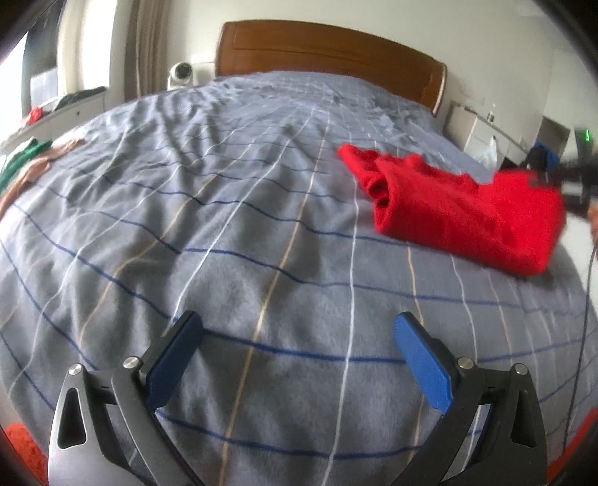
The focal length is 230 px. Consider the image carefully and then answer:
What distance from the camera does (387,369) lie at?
4.00 inches

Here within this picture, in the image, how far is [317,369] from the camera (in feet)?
0.326

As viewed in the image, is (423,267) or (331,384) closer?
(331,384)

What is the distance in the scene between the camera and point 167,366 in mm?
68

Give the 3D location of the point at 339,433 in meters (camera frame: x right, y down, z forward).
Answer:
(0.019, 0.084, 0.078)

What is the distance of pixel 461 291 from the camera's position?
0.148 metres

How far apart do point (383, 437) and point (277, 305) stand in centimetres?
9.1

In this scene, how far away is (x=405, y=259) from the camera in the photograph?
166 millimetres

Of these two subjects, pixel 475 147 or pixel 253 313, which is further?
pixel 475 147

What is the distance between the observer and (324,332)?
114mm

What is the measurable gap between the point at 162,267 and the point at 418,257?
188 mm

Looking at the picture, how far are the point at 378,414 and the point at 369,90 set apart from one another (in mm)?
1466

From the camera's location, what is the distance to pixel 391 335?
0.115 meters

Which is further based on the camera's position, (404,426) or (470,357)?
(470,357)

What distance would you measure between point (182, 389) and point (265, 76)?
1552 mm

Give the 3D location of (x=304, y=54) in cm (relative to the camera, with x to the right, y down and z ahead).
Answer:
(4.9, -136.5, 119.7)

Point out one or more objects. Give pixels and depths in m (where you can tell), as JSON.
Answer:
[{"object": "red knit garment", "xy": [460, 209], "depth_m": 0.184}, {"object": "grey checked bedspread", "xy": [232, 224], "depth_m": 0.161}, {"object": "wooden headboard", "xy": [329, 52], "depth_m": 1.174}, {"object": "white nightstand", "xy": [482, 131]}]

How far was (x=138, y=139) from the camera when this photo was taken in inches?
10.99
